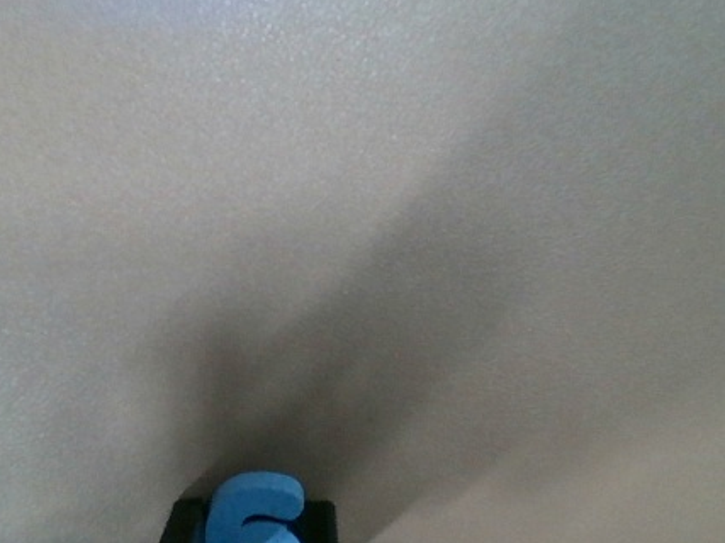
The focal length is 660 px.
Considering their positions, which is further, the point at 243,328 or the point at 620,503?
the point at 620,503

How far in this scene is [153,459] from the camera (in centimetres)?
14.8

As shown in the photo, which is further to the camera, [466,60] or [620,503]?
[620,503]

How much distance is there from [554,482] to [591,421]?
0.018 metres

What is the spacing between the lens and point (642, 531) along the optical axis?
169mm

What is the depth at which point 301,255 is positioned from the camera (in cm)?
14.5

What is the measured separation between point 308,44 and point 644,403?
0.114 m

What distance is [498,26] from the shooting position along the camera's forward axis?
0.142 m

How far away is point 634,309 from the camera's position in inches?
6.21

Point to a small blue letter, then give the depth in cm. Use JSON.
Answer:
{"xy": [255, 542], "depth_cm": 14.5}

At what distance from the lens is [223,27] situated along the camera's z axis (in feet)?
0.440

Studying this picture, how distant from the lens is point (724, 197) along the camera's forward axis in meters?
0.156

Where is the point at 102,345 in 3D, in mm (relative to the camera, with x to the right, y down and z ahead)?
(-58, 17, 142)

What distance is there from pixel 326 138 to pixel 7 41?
68 millimetres

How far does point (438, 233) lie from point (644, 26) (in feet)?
0.200

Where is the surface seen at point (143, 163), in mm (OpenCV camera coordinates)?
(-47, -23, 136)

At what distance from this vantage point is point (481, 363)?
0.508ft
